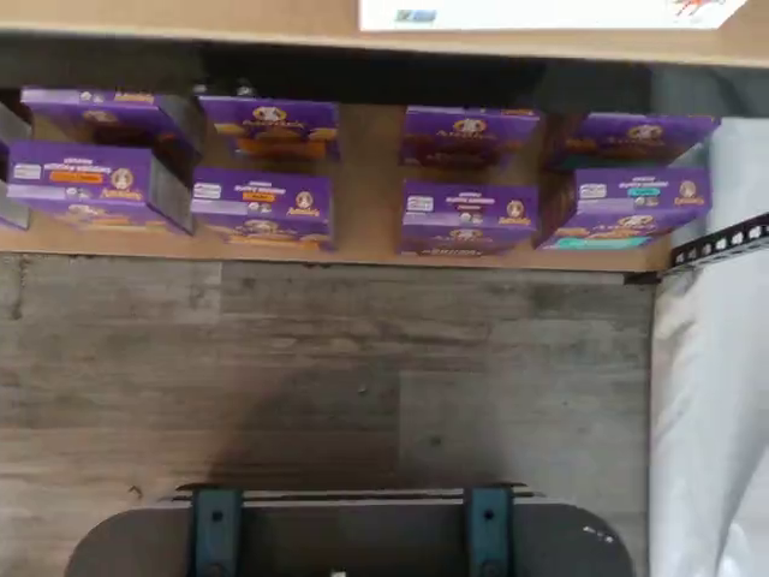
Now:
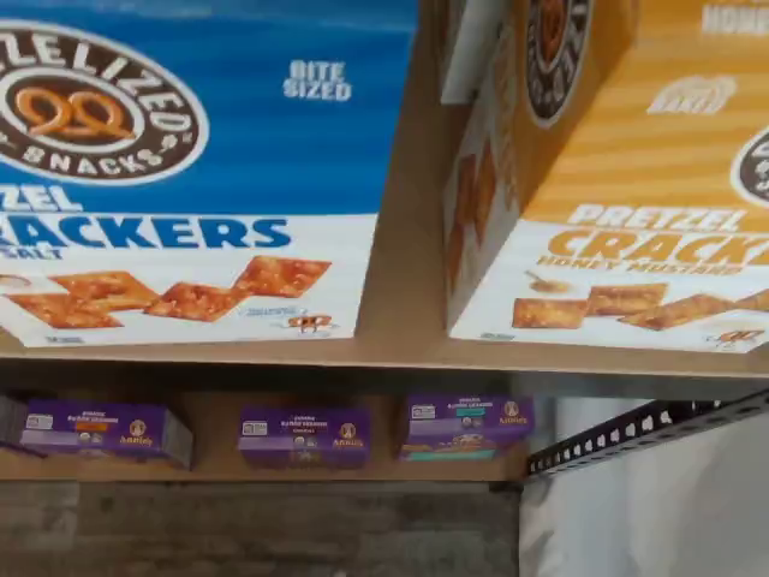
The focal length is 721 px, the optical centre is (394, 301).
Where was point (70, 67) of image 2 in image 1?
out of view
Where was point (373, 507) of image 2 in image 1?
[505, 295]
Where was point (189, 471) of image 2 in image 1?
[331, 253]
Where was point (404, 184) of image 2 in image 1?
out of view
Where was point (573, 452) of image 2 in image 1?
[749, 235]
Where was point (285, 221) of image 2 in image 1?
out of view
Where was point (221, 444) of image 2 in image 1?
[362, 227]
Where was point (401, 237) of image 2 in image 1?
out of view
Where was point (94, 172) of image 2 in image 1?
out of view
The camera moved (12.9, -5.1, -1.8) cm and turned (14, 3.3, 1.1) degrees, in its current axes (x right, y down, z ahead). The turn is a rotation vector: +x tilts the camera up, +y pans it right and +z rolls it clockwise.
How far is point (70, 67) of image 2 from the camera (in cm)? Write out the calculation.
Same point in image 1: out of view, so can't triangulate
Depth ≈ 14.5 cm
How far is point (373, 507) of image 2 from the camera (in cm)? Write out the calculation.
Same point in image 1: (505, 295)
Lens distortion: small
Without the rotation = (505, 295) rotated by (-14, -3.3, -1.1) degrees = (467, 472)
Disparity in x = 467 − 373 = 94 px
Pixels from centre = 467 − 394 = 73 px
Depth = (focal length × move right − pixels from centre × move ahead) ÷ disparity = (721 × 12.9 − 73 × (-1.8)) ÷ 94 = (9300.9 − (-131.4)) ÷ 94 = 9432.3 ÷ 94 = 100.3 cm
